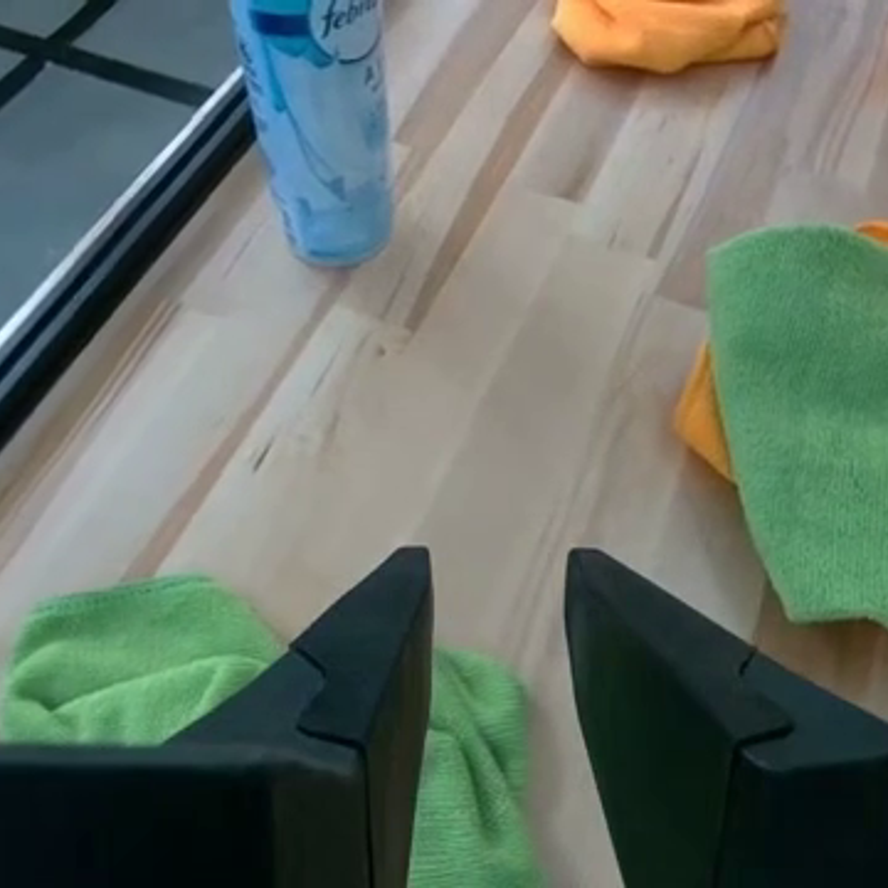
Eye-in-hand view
Q1. From the camera's view, which way, right or left, would the bottle @ <307, 38> need to slide to meet the gripper?
A1. Right.

Q2. Which border of the image, right or left, is farther from the bottle @ <307, 38>?
A2. Right.

